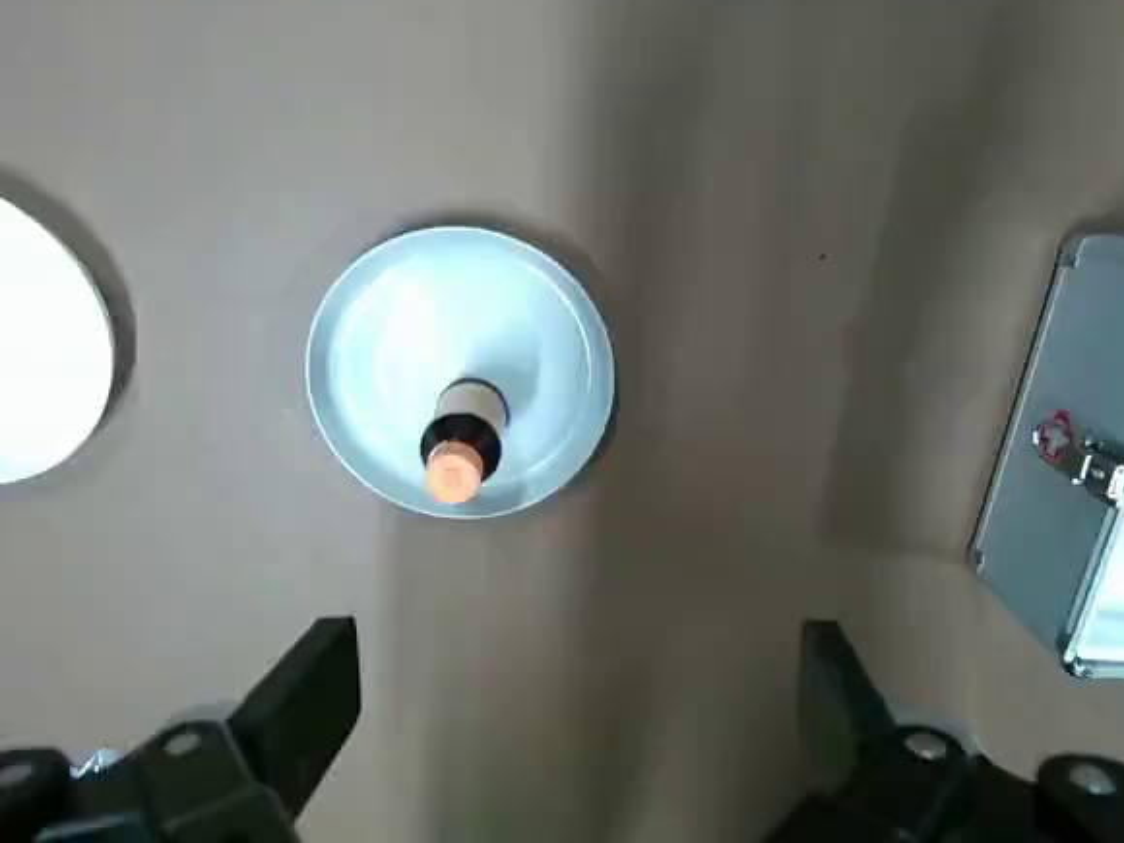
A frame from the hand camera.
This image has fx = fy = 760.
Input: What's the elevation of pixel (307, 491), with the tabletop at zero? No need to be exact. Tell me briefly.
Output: Its height is 0 cm.
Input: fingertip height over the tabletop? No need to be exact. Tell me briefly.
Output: The drop is 33 cm.
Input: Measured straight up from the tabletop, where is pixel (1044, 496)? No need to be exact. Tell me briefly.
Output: It's 6 cm up.
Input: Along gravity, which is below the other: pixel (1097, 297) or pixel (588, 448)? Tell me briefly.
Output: It's pixel (588, 448).
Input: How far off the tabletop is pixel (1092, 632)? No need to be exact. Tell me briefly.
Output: Its height is 11 cm.
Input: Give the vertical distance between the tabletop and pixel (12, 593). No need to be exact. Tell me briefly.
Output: It's 0 cm up.
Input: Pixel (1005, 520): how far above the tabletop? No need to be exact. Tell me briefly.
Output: Its height is 3 cm.
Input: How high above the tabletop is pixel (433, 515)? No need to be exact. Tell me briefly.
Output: Its height is 2 cm.
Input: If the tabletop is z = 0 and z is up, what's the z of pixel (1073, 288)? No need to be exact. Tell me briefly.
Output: Its height is 3 cm.
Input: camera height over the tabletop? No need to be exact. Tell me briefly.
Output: It's 46 cm up.
